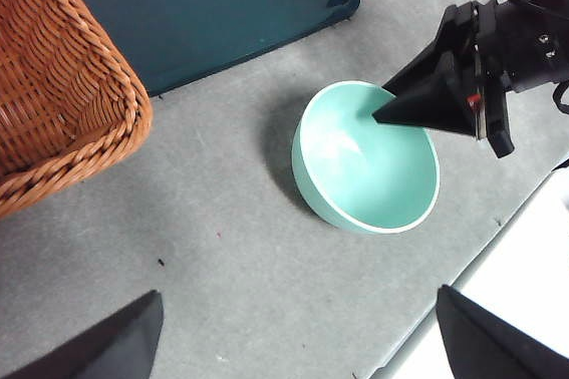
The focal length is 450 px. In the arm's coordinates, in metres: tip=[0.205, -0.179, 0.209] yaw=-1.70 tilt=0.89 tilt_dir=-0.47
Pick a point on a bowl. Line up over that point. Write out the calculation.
Bowl: at (366, 174)
Where the gripper would land: (185, 367)
Gap right in the picture ≈ 0.132 m
Gap up in the picture ≈ 0.155 m
Picture right, in the arm's axes = (cos(yaw), sin(yaw)) = (cos(-1.70), sin(-1.70)) = (-0.129, -0.992)
Picture up, in the arm's axes = (-sin(yaw), cos(yaw)) = (0.992, -0.129)
Move = gap right × picture right + gap up × picture up = 0.132 × (-0.129, -0.992) + 0.155 × (0.992, -0.129) = (0.137, -0.151) m
Goal = tip + move = (0.205, -0.179) + (0.137, -0.151) = (0.342, -0.330) m
Length of the move = √(0.137² + (-0.151)²) = 0.204 m
Already lined up (within 0.02 m)? 0.204 ≥ 0.02, so no
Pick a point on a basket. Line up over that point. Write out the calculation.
Basket: at (69, 105)
Where the gripper would land: (185, 367)
Gap right in the picture ≈ -0.093 m
Gap up in the picture ≈ 0.146 m
Picture right, in the arm's axes = (cos(yaw), sin(yaw)) = (cos(-1.70), sin(-1.70)) = (-0.129, -0.992)
Picture up, in the arm's axes = (-sin(yaw), cos(yaw)) = (0.992, -0.129)
Move = gap right × picture right + gap up × picture up = -0.093 × (-0.129, -0.992) + 0.146 × (0.992, -0.129) = (0.157, 0.073) m
Goal = tip + move = (0.205, -0.179) + (0.157, 0.073) = (0.362, -0.106) m
Length of the move = √(0.157² + 0.073²) = 0.173 m
Already lined up (within 0.02 m)? 0.173 ≥ 0.02, so no
